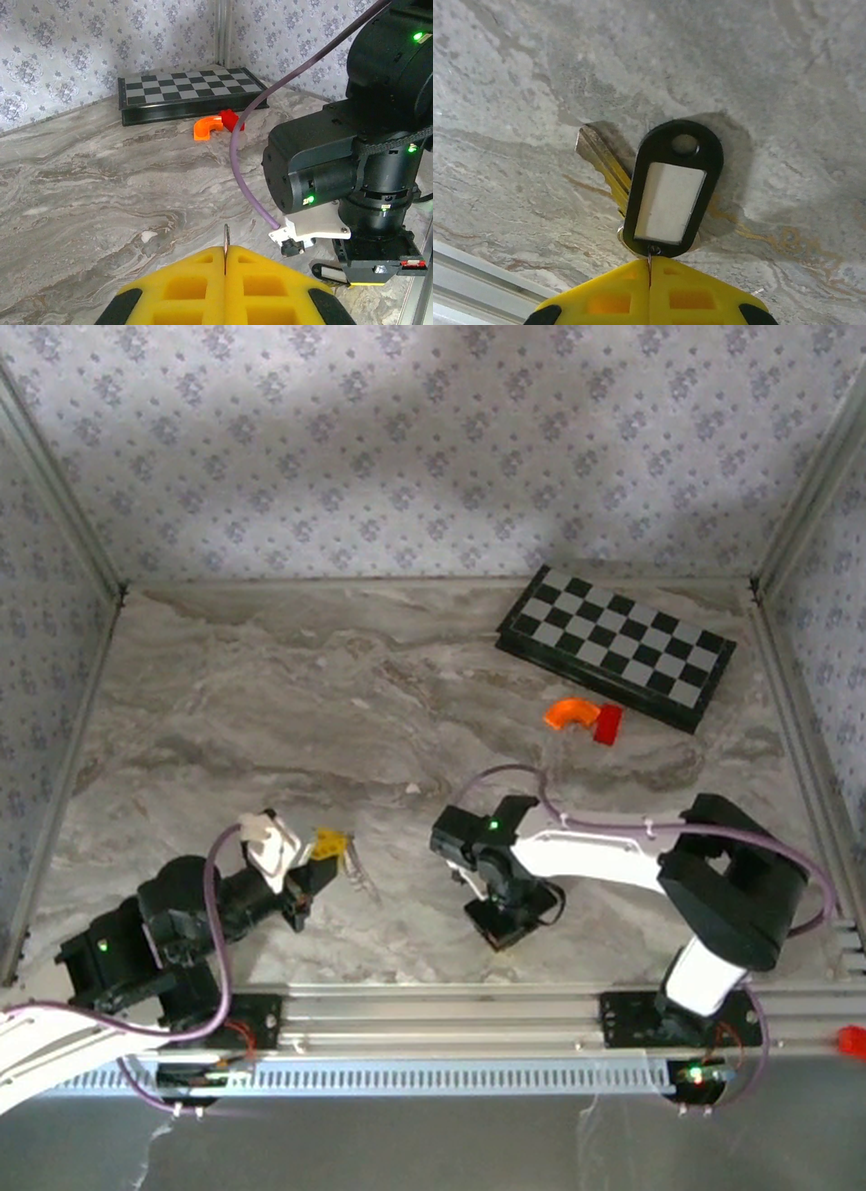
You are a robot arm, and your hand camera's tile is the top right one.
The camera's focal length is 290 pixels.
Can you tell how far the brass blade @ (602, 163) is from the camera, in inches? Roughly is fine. 3
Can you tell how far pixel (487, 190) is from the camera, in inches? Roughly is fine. 4
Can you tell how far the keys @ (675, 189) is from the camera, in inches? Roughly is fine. 3
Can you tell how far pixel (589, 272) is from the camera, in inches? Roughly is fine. 4
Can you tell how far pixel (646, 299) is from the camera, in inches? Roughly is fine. 3
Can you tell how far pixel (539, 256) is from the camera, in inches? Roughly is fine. 4
